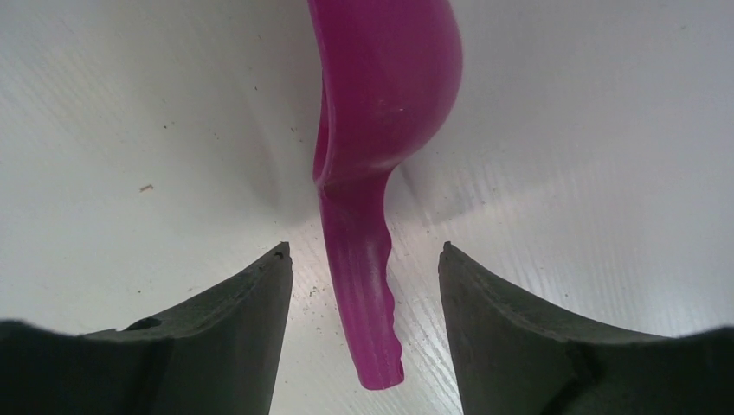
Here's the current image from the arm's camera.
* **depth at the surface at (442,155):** 6.0 inches
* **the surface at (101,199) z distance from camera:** 6.1 inches
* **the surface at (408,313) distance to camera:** 7.2 inches
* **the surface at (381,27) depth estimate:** 3.4 inches
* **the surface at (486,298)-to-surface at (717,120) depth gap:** 2.3 inches
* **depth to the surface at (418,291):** 7.0 inches
